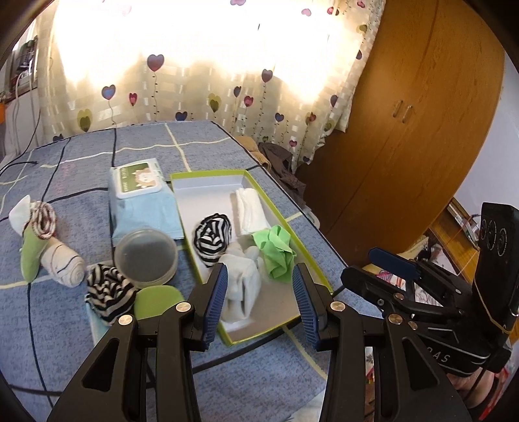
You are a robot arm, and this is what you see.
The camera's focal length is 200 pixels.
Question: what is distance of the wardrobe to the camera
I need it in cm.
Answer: About 81.5 centimeters.

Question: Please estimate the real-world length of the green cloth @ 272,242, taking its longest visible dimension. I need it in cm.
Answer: About 8.1 centimeters.

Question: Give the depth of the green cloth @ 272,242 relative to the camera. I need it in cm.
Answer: About 26.3 centimeters.

